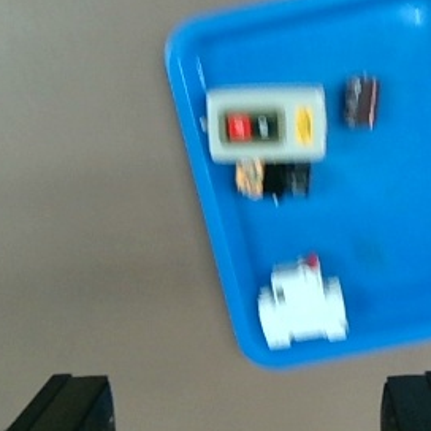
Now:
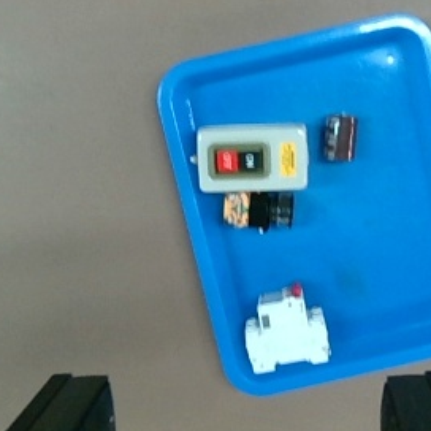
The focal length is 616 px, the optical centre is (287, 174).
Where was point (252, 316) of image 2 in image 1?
[266, 285]
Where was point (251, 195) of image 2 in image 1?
[265, 164]
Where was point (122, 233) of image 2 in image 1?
[132, 200]
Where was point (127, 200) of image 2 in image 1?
[136, 165]
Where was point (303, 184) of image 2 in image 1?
[320, 154]
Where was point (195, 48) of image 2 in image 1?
[206, 3]
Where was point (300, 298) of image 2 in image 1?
[316, 270]
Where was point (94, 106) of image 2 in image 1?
[100, 66]
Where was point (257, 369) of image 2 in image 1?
[271, 345]
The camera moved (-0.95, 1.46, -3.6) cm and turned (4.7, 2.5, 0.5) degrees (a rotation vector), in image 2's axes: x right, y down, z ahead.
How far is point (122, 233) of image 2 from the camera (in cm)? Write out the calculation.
Match in image 1: (132, 200)
Lens distortion: small
Corrected for the turn = (132, 200) rotated by (-4.7, -2.5, -0.5) degrees = (102, 253)
Shift in x = 102 − 122 = -20 px
Pixels from centre = 102 − 287 = -185 px
Depth = (focal length × move right − pixels from centre × move ahead) ÷ shift = (616 × (-0.95) − (-185) × (-3.6)) ÷ (-20) = (-585.2 − 666) ÷ (-20) = -1251.2 ÷ (-20) = 62.6 cm
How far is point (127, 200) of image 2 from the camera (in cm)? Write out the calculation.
Match in image 1: (136, 165)
Lens distortion: small
Corrected for the turn = (136, 165) rotated by (-4.7, -2.5, -0.5) degrees = (107, 217)
Shift in x = 107 − 127 = -20 px
Pixels from centre = 107 − 287 = -180 px
Depth = (focal length × move right − pixels from centre × move ahead) ÷ shift = (616 × (-0.95) − (-180) × (-3.6)) ÷ (-20) = (-585.2 − 648) ÷ (-20) = -1233.2 ÷ (-20) = 61.7 cm
